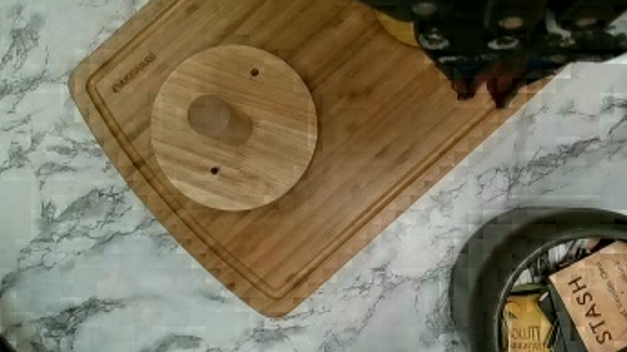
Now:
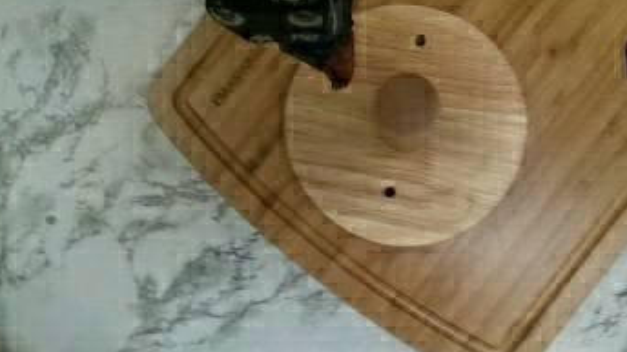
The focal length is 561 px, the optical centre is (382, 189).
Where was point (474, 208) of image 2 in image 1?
[270, 192]
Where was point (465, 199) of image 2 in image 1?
[265, 184]
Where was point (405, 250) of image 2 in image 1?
[226, 213]
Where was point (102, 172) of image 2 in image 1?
[33, 124]
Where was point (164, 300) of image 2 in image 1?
[59, 220]
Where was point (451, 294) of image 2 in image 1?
[251, 248]
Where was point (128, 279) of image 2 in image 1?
[37, 202]
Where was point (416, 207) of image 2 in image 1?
[231, 184]
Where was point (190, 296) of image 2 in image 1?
[77, 220]
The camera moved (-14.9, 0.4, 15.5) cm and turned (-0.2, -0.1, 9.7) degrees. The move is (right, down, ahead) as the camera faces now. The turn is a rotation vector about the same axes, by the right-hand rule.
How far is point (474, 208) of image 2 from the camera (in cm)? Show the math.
Same point in image 1: (270, 192)
Lens distortion: small
With the camera's turn undone = (270, 192) rotated by (0.2, 0.1, -9.7) degrees = (273, 209)
Shift in x = 273 - 474 = -201 px
Pixels from centre = 273 - 382 = -109 px
Depth = (focal length * move right - pixels from centre * move ahead) / shift = (561 * (-14.9) - (-109) * 15.5) / (-201) = (-8358.9 - (-1689.5)) / (-201) = -6669.4 / (-201) = 33.2 cm
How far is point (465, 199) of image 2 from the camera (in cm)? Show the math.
Same point in image 1: (265, 184)
Lens distortion: small
With the camera's turn undone = (265, 184) rotated by (0.2, 0.1, -9.7) degrees = (267, 202)
Shift in x = 267 - 465 = -198 px
Pixels from centre = 267 - 382 = -115 px
Depth = (focal length * move right - pixels from centre * move ahead) / shift = (561 * (-14.9) - (-115) * 15.5) / (-198) = (-8358.9 - (-1782.5)) / (-198) = -6576.4 / (-198) = 33.2 cm
